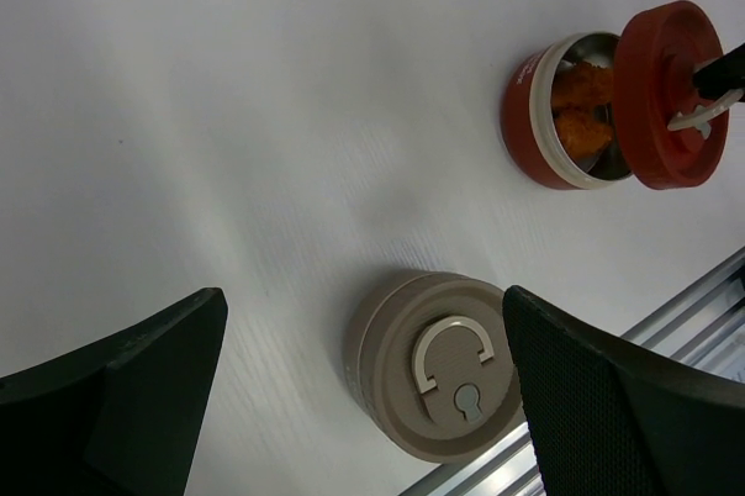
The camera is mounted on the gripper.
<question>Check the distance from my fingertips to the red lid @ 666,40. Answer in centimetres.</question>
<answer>About 26.5cm</answer>
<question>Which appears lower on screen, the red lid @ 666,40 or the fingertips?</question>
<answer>The fingertips</answer>
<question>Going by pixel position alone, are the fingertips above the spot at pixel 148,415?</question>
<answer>Yes</answer>
